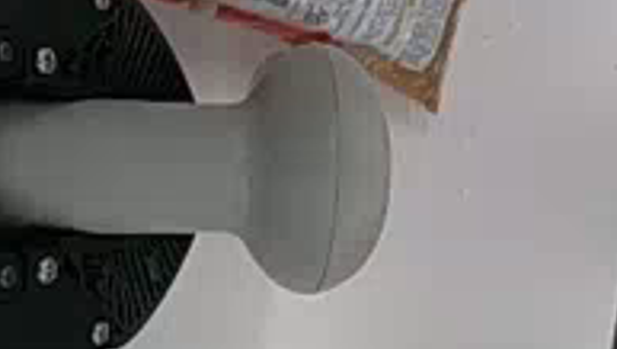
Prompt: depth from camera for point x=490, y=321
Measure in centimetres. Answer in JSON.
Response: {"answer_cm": 42.2}

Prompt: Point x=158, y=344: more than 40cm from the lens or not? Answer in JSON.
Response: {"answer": false}

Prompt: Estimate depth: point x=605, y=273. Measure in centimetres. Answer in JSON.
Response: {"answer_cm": 50.1}

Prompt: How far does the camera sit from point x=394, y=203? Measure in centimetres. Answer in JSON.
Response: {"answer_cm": 35.7}

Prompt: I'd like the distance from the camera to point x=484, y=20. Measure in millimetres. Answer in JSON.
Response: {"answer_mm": 384}

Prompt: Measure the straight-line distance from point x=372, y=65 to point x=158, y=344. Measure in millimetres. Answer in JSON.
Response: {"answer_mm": 145}

